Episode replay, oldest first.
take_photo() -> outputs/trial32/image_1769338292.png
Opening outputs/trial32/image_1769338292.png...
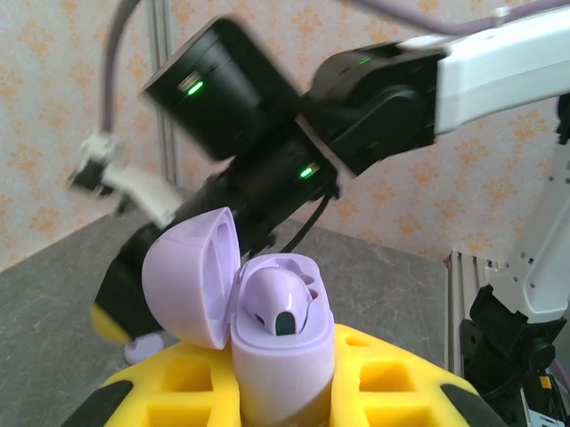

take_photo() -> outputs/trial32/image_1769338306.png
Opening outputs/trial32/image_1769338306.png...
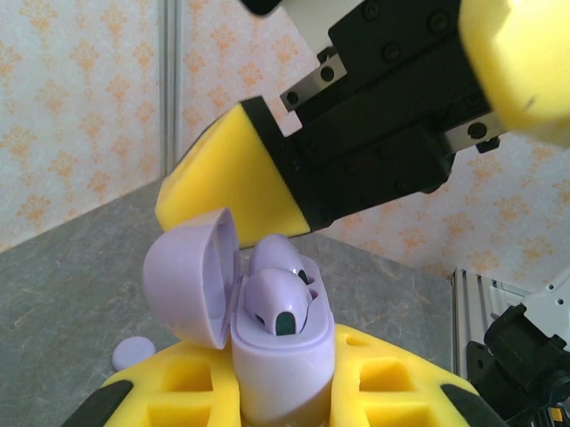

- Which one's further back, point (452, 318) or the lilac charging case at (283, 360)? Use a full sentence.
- Looking at point (452, 318) and the lilac charging case at (283, 360), the one further back is point (452, 318).
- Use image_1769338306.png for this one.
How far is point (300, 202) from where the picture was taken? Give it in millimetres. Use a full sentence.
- The depth of point (300, 202) is 141mm.
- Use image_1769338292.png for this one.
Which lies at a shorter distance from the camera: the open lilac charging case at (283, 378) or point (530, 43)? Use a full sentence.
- Of the two, the open lilac charging case at (283, 378) and point (530, 43), the one nearest the camera is the open lilac charging case at (283, 378).
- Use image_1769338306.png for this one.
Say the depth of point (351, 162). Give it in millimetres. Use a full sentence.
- The distance between the lens and point (351, 162) is 142mm.
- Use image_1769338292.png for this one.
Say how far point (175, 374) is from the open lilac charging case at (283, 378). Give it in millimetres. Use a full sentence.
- The actual distance between point (175, 374) and the open lilac charging case at (283, 378) is close to 23mm.
